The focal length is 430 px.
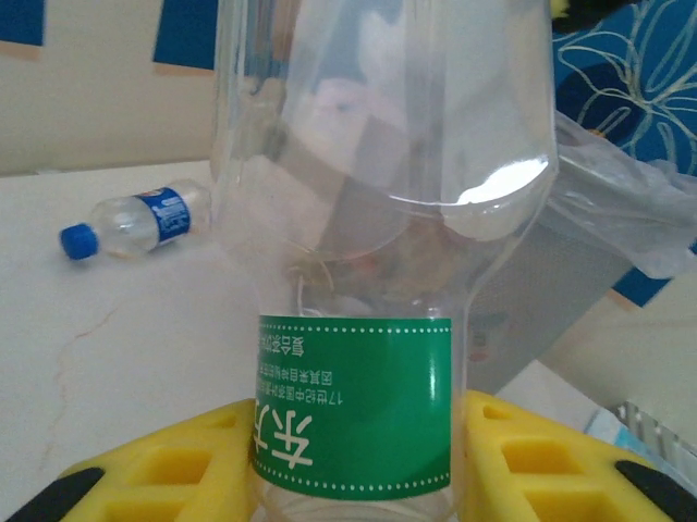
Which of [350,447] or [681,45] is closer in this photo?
[350,447]

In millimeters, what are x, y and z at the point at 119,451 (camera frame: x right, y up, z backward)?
(-37, -31, -69)

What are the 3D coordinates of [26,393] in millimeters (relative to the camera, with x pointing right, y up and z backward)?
(-219, -90, -287)

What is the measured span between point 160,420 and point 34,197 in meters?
0.294

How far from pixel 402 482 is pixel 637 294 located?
64.9 centimetres

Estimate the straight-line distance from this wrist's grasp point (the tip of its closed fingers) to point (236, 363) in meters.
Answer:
0.310

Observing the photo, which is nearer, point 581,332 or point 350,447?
point 350,447

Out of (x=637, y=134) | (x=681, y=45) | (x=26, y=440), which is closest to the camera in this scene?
(x=26, y=440)

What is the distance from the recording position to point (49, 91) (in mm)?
462

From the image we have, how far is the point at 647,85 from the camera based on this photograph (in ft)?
1.697

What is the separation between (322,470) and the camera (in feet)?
0.210

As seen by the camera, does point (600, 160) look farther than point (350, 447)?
Yes

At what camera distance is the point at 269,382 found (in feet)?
0.235

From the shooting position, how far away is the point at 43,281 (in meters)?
0.364

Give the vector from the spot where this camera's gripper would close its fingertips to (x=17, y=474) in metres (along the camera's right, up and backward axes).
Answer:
(-0.197, -0.091, -0.156)

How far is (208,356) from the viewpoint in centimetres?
37.4

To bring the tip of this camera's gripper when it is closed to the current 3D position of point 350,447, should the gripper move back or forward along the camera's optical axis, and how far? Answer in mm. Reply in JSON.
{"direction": "back", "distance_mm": 30}

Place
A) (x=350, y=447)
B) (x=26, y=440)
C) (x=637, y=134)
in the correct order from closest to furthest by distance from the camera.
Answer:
(x=350, y=447)
(x=26, y=440)
(x=637, y=134)

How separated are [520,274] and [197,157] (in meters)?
0.580

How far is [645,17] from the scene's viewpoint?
1.628ft

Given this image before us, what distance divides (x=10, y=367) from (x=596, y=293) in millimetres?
415

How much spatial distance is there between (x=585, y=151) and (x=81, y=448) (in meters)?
0.352

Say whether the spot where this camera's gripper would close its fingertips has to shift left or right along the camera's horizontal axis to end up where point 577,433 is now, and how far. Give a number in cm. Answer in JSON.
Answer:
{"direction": "right", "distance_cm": 3.7}

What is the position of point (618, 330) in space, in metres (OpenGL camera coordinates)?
(0.385, -0.100, -0.608)

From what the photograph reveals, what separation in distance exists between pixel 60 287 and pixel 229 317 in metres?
0.146

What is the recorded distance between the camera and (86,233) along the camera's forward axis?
37.8 cm

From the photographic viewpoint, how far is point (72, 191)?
47.2 centimetres
